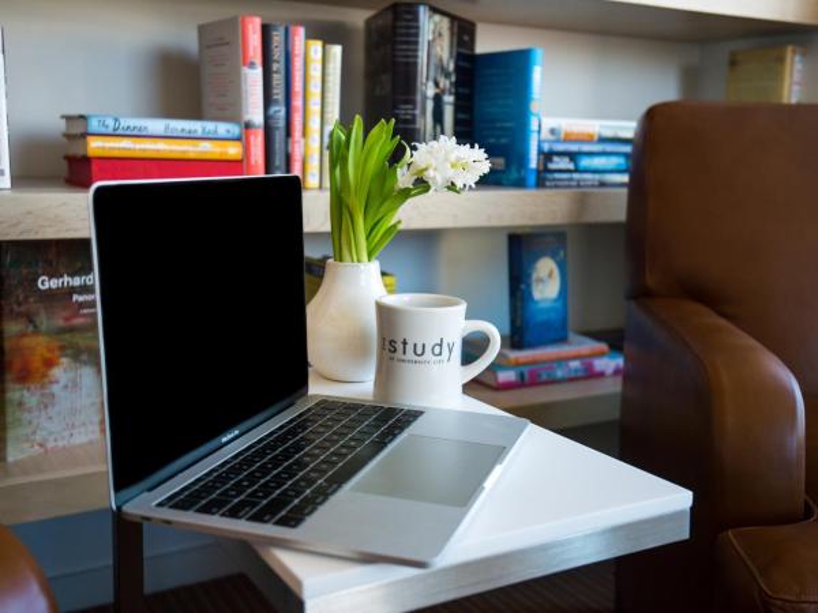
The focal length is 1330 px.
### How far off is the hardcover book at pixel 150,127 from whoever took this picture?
Looks like 160.2 cm.

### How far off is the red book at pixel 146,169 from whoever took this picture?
Looks like 160.8 cm.

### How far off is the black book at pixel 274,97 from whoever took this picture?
Looks like 169.0 cm.

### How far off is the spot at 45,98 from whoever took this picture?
Looks like 174.1 cm.

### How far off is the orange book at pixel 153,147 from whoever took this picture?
Looks like 160.9 cm.

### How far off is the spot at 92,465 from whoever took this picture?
Looks like 155.8 cm.

